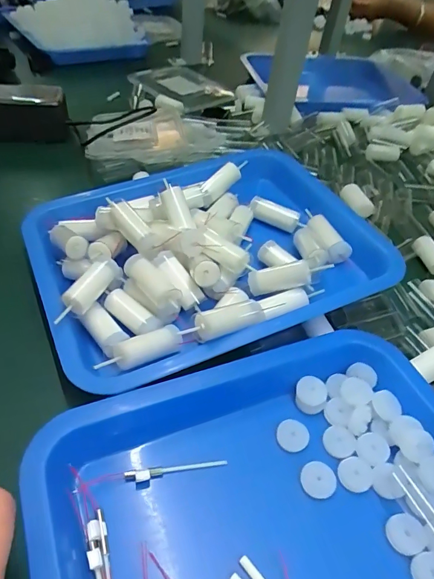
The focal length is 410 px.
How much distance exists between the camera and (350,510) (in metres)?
0.24

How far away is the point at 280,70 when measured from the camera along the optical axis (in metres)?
0.58

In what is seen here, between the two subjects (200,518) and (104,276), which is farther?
(104,276)

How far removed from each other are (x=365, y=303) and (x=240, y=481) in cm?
20.1

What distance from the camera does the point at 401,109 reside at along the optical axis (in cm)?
65.6

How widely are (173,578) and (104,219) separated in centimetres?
27.6

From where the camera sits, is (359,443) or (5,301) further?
(5,301)

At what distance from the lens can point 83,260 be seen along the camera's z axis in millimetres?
338

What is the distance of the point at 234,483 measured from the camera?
0.24m

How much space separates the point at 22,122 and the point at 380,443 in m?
0.53

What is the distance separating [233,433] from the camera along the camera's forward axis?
267 millimetres

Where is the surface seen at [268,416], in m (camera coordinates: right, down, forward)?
(0.036, 0.088, 0.281)

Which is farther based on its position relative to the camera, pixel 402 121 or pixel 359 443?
pixel 402 121

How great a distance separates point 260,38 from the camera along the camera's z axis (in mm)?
1311

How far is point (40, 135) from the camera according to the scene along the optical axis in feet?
1.76

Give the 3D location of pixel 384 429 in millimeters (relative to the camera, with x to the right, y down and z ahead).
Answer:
(113, 95, 276)

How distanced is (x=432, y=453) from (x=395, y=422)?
27 mm

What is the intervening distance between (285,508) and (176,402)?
9.1 centimetres

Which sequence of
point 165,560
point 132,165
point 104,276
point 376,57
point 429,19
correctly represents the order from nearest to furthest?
point 165,560
point 104,276
point 132,165
point 376,57
point 429,19

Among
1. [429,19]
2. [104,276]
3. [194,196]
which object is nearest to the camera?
[104,276]

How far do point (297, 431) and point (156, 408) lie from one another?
0.314ft

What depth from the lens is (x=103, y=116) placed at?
566mm

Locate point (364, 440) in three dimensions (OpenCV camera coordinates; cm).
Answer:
(9.8, 10.1, 27.1)
